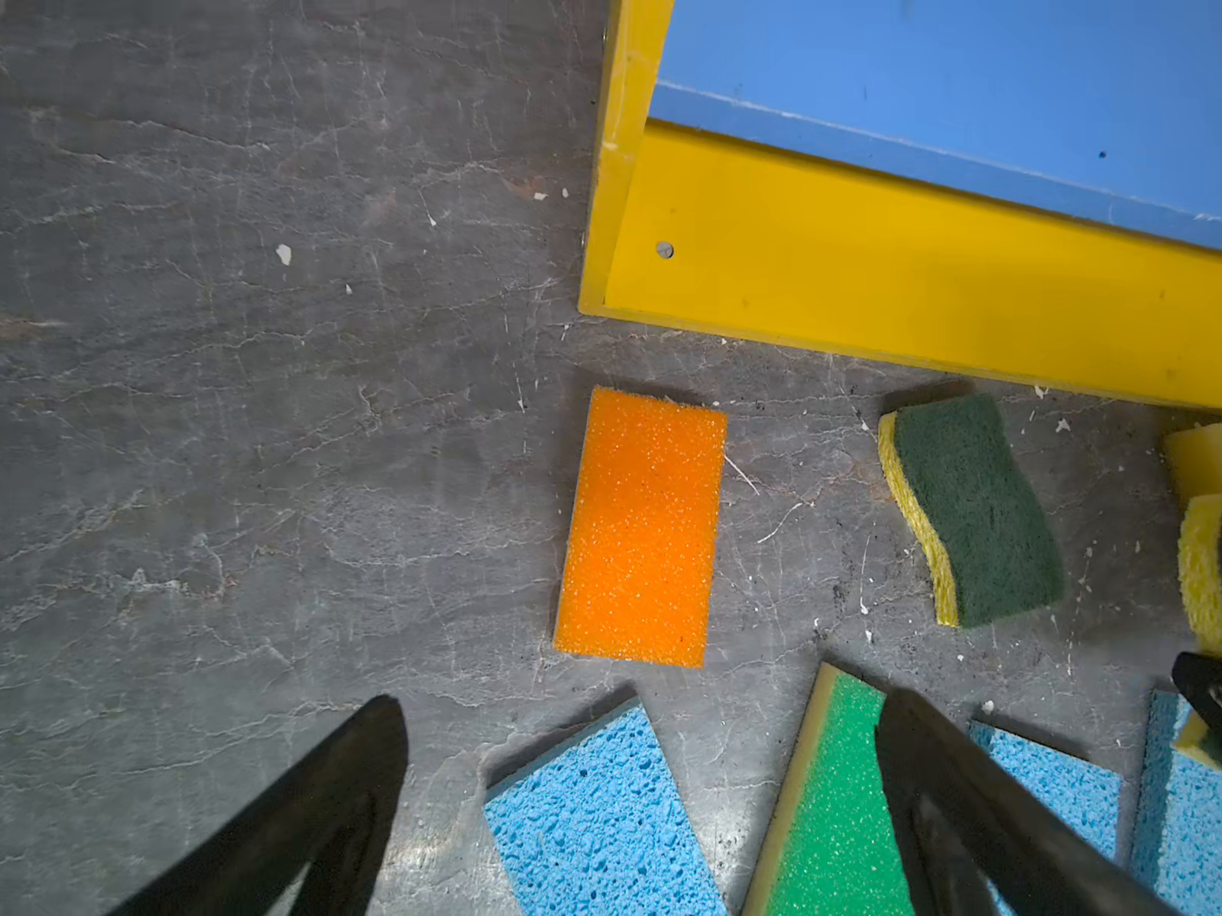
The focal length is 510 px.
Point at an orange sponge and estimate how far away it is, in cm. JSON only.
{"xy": [639, 527], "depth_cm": 23.9}
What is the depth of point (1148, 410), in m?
0.335
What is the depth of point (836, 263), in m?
0.299
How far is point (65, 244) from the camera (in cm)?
23.8
